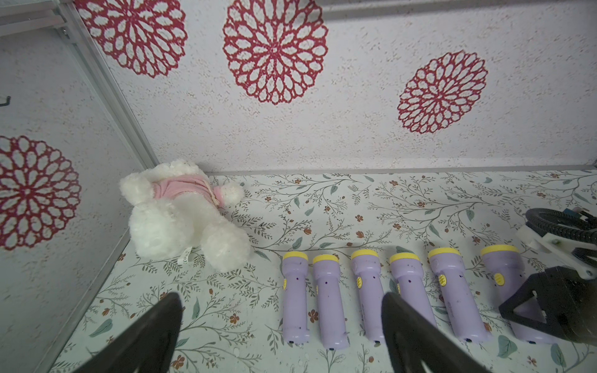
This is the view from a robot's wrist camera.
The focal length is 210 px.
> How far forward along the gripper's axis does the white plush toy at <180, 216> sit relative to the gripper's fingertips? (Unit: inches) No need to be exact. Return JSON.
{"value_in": 7}
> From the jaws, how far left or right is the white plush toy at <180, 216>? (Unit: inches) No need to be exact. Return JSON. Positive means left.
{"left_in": 6}
